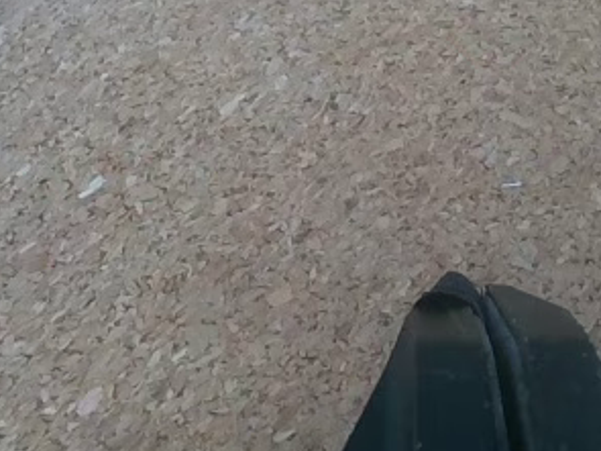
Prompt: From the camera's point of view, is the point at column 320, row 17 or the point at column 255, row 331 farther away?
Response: point at column 320, row 17

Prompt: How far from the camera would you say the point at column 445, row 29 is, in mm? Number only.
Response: 138

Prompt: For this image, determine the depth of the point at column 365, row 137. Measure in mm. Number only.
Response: 127

